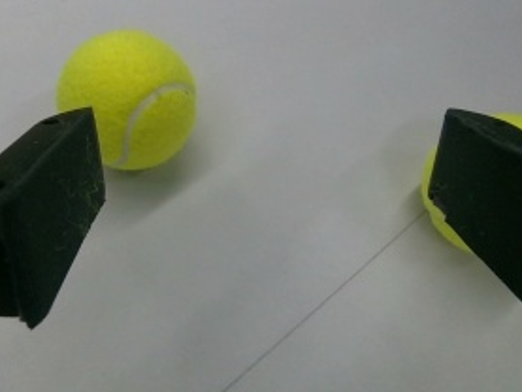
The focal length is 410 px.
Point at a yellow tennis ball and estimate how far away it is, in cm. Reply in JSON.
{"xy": [125, 76], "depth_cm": 16.8}
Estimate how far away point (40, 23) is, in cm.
27.0
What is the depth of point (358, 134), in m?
0.233
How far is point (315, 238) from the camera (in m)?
0.198
